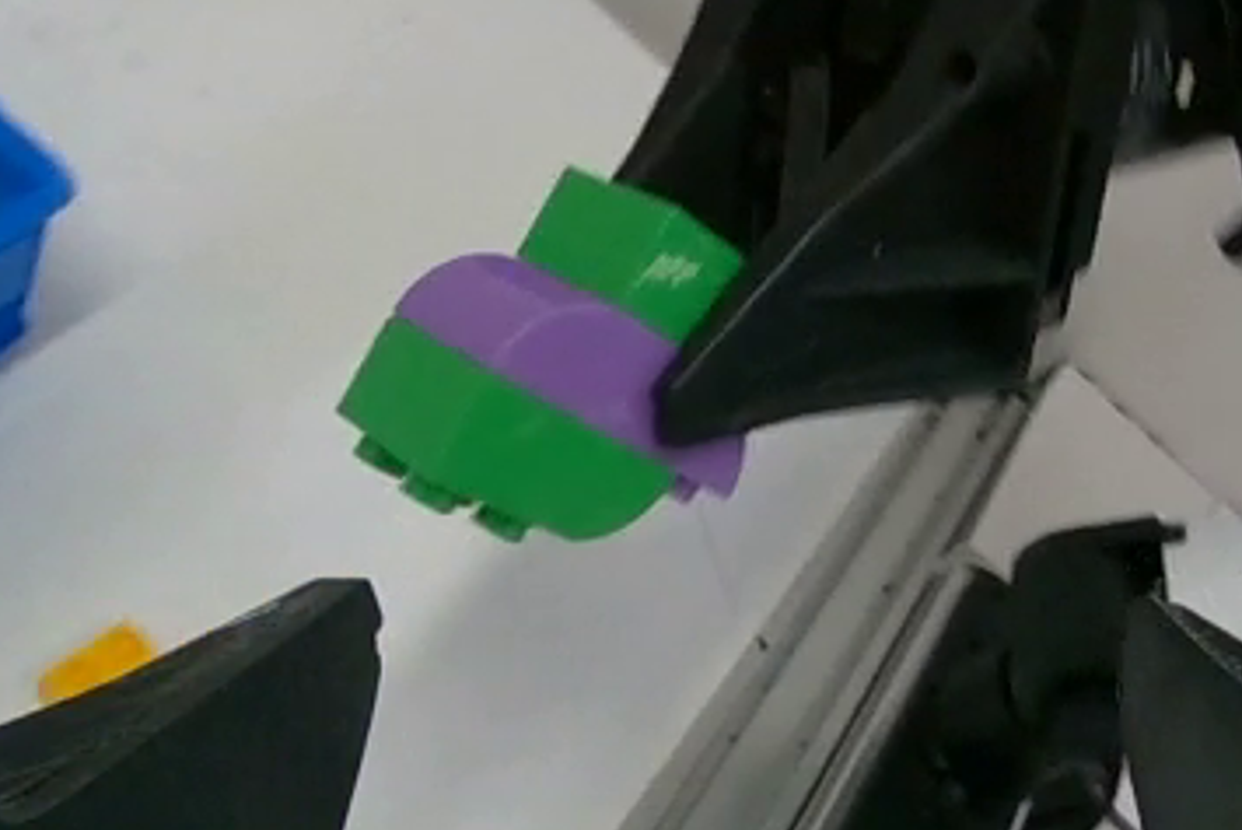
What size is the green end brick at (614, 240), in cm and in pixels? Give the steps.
Actual span ≈ 3.5 cm
Edge pixels: (548, 204), (716, 297)
Span in pixels = √((716 - 548)² + (297 - 204)²) = 192 px
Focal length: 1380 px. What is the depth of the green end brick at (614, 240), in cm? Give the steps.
Depth = focal length × actual span / span in pixels = 1380 × 3.5 / 192 = 25.2 cm
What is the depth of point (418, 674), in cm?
51.5
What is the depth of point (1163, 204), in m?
0.76
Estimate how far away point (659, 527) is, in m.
0.61
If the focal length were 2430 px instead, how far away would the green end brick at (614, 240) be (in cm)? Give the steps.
Depth = focal length × actual span / span in pixels = 2430 × 3.5 / 192 = 44.3 cm
